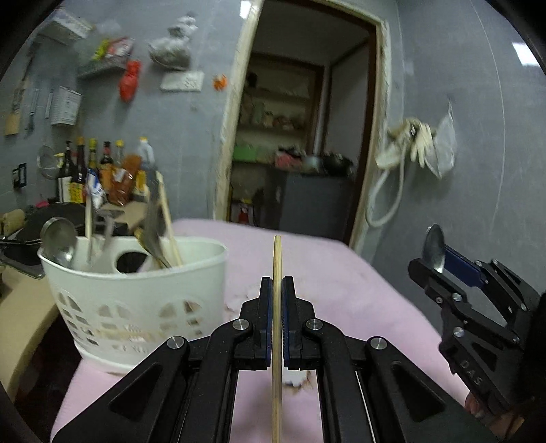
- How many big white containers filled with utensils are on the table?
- There is one big white container filled with utensils.
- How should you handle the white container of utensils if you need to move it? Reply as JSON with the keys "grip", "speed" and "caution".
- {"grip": "support it firmly from both sides", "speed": "slow", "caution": "keep it upright so the utensils do not fall out"}
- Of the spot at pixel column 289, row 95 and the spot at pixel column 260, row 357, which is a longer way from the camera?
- The farther one is the spot at pixel column 289, row 95.
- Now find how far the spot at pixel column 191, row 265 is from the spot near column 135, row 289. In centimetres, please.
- Roughly 4.5 centimetres.
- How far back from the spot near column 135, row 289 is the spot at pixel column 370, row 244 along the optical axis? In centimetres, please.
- It's 94.5 centimetres deeper.
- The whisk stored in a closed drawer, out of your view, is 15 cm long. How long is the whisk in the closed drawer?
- 15 cm
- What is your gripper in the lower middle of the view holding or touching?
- A thin wooden stick
